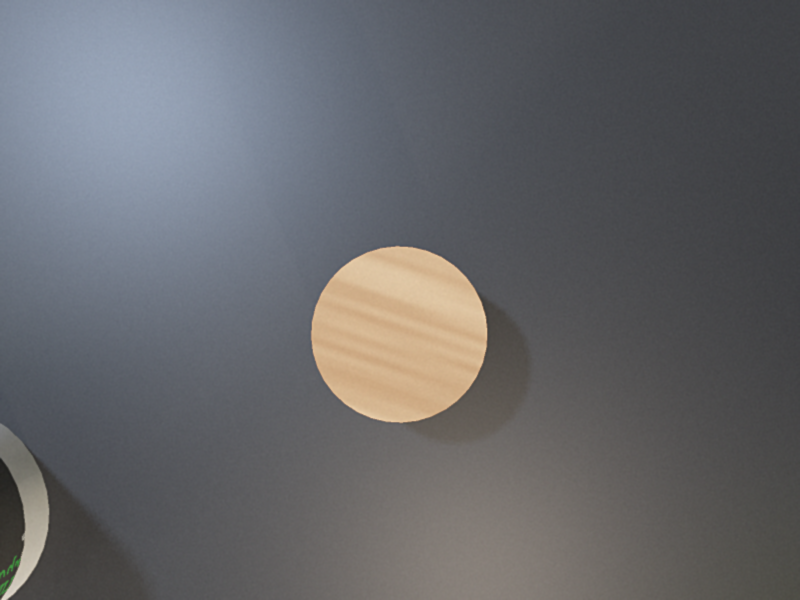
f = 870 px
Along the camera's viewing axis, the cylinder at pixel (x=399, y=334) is 19.6 centimeters out.
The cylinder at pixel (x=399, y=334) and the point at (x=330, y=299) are 1.7 centimeters apart.
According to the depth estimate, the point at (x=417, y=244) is 23.5 centimeters from the camera.
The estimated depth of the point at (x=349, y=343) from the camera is 19.6 centimeters.
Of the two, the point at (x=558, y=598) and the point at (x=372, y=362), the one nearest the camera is the point at (x=372, y=362).
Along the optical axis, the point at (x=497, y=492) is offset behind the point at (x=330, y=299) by 4.1 centimeters.
